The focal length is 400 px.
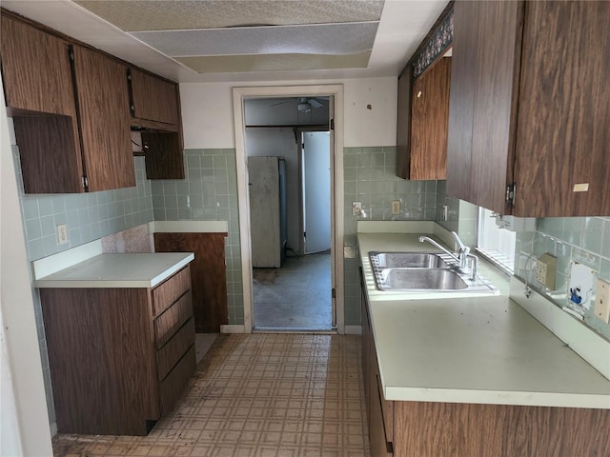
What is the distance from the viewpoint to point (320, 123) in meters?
5.77

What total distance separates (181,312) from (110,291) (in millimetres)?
517

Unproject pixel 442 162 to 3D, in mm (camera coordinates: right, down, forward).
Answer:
(863, -415, 2506)

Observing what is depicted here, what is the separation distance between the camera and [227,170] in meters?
3.34

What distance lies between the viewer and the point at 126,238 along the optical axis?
3.05m

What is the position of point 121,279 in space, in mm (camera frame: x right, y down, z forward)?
(-965, 268, 2102)

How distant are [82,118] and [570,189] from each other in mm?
2160

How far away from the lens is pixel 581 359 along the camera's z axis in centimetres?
119

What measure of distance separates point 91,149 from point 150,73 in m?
0.93

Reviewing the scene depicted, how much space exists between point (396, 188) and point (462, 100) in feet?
6.28

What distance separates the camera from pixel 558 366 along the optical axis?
1.17 meters

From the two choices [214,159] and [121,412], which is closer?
[121,412]

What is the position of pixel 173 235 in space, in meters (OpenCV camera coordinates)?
(-1.14, 0.06, 3.47)

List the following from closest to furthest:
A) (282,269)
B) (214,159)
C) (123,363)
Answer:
(123,363), (214,159), (282,269)

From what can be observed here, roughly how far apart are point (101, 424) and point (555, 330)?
2297mm

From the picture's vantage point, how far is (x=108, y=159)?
7.48ft

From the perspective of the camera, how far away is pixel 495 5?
1061 millimetres

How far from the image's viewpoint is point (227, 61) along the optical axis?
99.7 inches

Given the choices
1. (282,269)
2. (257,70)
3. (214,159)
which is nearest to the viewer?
(257,70)

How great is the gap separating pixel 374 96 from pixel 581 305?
2.34 metres

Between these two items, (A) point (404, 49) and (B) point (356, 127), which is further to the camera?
(B) point (356, 127)

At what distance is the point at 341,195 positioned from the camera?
3287mm

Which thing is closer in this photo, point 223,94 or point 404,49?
point 404,49
